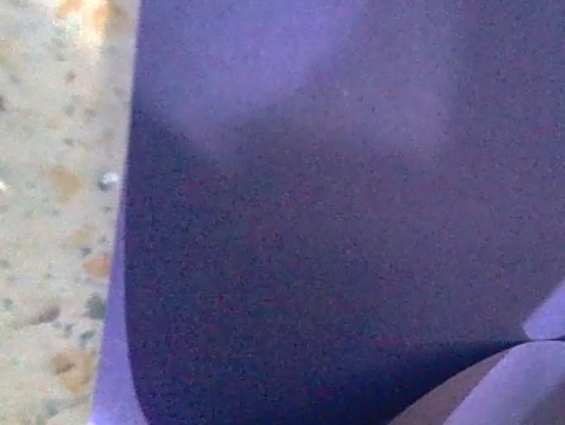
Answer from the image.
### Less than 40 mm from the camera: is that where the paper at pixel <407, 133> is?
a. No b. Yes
a.

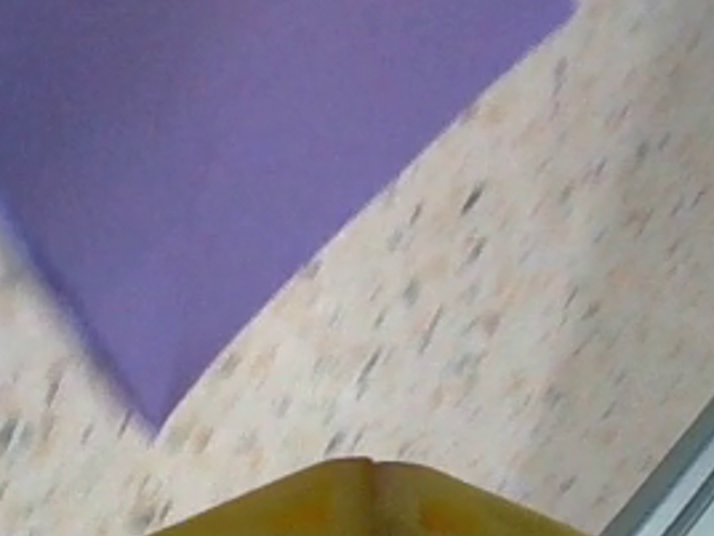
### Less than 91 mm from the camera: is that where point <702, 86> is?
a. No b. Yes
a.

